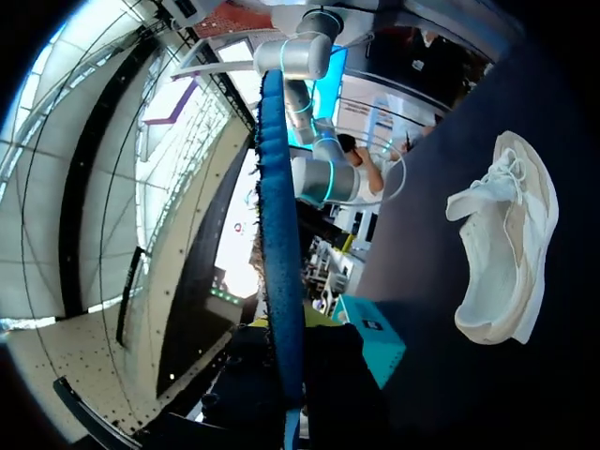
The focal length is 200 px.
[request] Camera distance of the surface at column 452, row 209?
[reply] About 6.2in.
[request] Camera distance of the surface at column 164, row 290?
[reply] About 184.2in.
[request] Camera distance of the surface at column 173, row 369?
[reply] About 181.5in.
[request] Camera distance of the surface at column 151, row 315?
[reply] About 167.7in.
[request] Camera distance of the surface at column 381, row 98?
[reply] About 76.8in.
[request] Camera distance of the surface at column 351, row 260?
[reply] About 112.2in.
